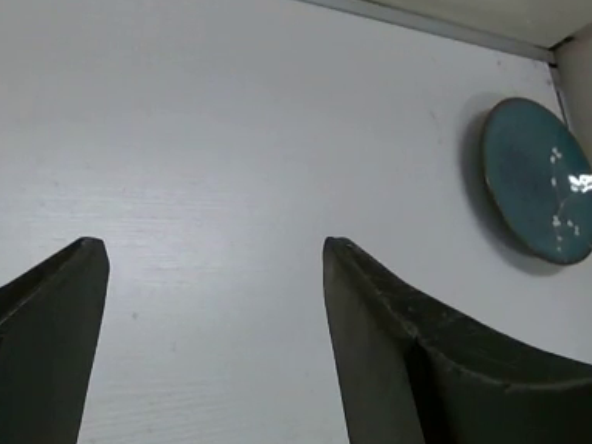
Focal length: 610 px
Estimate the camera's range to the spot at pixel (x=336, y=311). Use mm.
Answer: It's about 135 millimetres away.
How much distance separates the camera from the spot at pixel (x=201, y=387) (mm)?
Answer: I'd estimate 479 millimetres.
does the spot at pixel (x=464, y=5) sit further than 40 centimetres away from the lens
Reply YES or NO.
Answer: YES.
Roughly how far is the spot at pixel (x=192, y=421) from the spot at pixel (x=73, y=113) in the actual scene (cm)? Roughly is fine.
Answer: Close to 26 centimetres.
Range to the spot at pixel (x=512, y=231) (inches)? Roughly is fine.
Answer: Estimated at 28 inches.
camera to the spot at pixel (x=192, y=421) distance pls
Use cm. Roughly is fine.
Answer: 47 centimetres or so.
